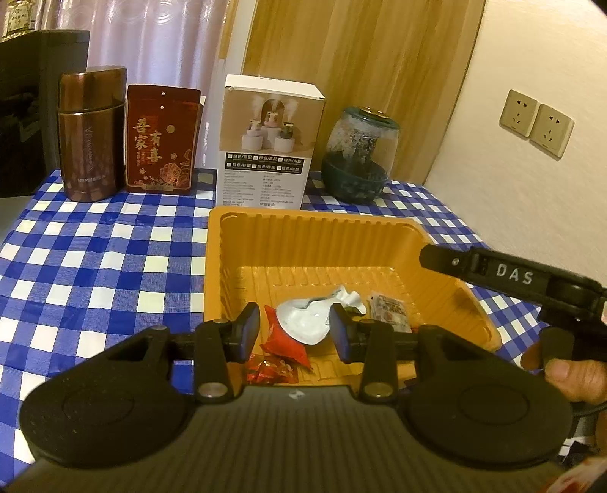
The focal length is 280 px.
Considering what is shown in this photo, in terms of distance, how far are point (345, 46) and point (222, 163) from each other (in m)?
0.321

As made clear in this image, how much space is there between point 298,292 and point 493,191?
49.7cm

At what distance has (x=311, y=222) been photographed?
1.073 ft

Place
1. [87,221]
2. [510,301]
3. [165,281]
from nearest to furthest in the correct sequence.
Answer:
[165,281]
[87,221]
[510,301]

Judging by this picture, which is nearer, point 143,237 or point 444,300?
point 444,300

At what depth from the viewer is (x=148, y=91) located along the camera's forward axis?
0.995ft

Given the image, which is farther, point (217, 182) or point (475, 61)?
point (475, 61)

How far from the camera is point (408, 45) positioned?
17.66 inches

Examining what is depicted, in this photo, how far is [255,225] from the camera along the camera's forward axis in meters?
0.313

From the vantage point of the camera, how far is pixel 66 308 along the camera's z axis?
208 millimetres

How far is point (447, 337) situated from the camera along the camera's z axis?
8.2 cm

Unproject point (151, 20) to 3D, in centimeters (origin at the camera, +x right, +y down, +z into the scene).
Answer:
(-62.9, -95.2, 82.9)

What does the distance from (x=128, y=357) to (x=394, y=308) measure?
0.859 ft

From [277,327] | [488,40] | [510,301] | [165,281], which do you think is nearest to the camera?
[277,327]

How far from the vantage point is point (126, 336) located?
21.3 centimetres

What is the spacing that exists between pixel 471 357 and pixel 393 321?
19.7cm

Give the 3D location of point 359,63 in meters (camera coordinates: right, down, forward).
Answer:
(0.120, -0.336, 0.455)

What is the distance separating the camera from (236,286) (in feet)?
0.975

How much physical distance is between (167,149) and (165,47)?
0.978 metres

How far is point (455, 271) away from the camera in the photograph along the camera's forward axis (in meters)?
0.164

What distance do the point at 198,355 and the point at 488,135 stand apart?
681 mm

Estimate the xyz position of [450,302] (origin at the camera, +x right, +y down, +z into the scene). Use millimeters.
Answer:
(177, 73, 286)

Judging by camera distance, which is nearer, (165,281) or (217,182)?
(165,281)
